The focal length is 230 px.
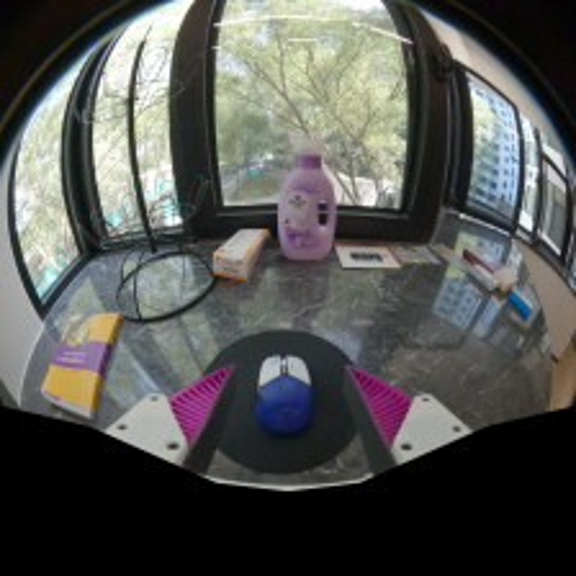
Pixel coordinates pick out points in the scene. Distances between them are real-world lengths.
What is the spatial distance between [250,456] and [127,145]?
79.6cm

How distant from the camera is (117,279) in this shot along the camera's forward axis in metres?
0.48

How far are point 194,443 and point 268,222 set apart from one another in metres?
0.56

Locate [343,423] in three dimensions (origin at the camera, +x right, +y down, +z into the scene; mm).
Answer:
(66, 162, 228)

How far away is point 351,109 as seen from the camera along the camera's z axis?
0.44 meters

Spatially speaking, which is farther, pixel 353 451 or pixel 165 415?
pixel 353 451

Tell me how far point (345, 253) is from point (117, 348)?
55.1 centimetres

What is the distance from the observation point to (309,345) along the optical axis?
1.075 ft

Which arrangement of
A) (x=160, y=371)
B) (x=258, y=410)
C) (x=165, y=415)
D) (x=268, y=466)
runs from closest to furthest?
(x=165, y=415), (x=268, y=466), (x=258, y=410), (x=160, y=371)

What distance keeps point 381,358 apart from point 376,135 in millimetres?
570

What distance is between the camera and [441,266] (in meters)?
0.52

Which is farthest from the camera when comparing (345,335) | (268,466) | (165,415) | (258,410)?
(345,335)

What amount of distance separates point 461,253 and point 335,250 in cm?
47.6

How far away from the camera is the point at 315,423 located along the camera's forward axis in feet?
0.76

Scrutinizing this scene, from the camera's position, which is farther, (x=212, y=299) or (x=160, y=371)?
(x=212, y=299)

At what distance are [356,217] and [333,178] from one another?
0.13 meters

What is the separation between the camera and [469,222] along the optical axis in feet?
3.03

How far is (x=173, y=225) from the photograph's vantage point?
2.015 ft

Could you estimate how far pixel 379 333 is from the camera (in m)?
0.34

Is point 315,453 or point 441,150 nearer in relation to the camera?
point 315,453

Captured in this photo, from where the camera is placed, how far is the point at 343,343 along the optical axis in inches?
13.06

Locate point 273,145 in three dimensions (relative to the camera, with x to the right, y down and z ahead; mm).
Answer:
(-38, -376, 511)

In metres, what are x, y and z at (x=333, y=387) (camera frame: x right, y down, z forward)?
(0.058, 0.130, 0.270)
